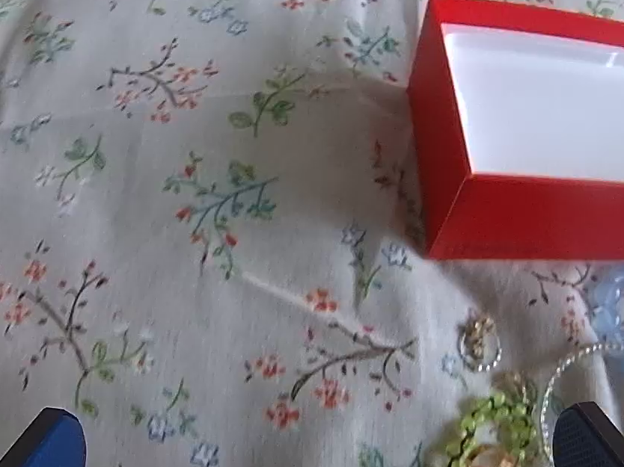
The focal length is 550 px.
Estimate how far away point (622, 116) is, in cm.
21.2
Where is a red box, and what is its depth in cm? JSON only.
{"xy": [585, 188], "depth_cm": 17.0}
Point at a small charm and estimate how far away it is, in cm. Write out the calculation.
Location: (477, 333)
Edges: (470, 317), (487, 370)
Size in the image = sqrt((487 - 470)**2 + (370 - 317)**2) = 56 px
Physical size ~ 2.2 cm
Distance from the camera = focal length * physical size / size in the image = 550 * 2.2 / 56 = 21.6 cm
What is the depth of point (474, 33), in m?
0.219
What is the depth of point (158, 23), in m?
0.264
